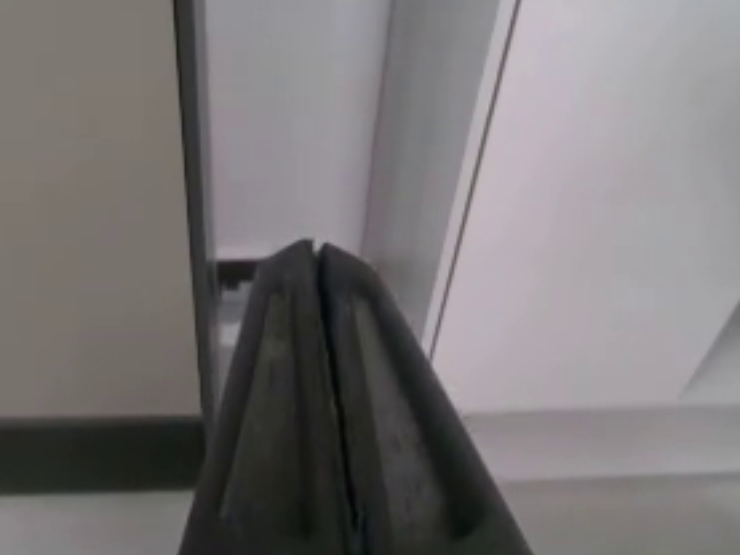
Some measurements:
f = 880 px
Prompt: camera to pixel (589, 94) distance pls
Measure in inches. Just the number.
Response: 22

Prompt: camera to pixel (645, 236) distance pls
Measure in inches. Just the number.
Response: 25

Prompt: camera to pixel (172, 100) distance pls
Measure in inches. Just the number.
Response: 20

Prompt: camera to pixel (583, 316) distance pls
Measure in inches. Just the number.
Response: 27

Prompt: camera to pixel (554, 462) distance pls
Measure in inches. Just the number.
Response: 34

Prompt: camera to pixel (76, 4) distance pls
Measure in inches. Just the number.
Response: 18

